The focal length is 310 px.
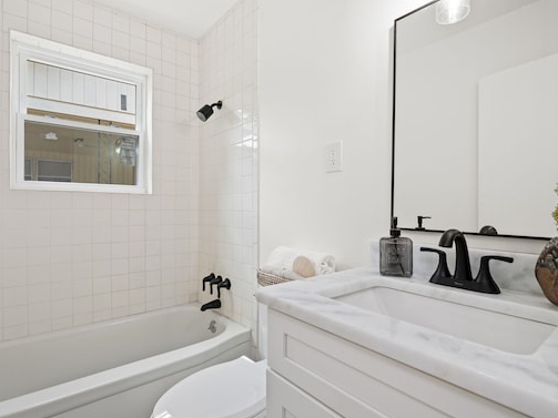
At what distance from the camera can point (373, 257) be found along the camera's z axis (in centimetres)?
121

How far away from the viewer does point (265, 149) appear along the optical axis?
182 cm

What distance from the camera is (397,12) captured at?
3.88 feet

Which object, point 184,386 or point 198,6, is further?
point 198,6

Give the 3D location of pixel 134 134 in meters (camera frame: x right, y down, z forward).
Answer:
(-1.09, -0.56, 2.25)

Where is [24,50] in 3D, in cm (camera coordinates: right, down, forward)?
(-157, -98, 178)

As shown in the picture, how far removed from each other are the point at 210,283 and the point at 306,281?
1388 mm

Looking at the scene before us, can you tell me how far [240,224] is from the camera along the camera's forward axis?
204 cm

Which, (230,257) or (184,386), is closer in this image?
(184,386)

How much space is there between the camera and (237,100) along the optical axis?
2.05 metres

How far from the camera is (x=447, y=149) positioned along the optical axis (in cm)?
108

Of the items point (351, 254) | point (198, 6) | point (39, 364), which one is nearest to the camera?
point (351, 254)

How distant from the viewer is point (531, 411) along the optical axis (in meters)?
0.41

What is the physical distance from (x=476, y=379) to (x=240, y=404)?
3.06ft

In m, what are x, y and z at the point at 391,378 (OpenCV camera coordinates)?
(0.20, 0.30, 0.57)

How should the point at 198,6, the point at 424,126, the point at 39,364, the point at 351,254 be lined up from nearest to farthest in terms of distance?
the point at 424,126, the point at 351,254, the point at 39,364, the point at 198,6

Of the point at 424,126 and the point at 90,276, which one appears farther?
the point at 90,276

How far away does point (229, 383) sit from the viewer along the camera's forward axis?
1267 mm

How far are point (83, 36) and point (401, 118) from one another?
207 centimetres

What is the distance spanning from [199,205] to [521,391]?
7.60 ft

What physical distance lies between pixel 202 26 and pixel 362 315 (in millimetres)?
2397

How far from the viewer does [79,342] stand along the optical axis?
188cm

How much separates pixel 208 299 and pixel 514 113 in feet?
6.99
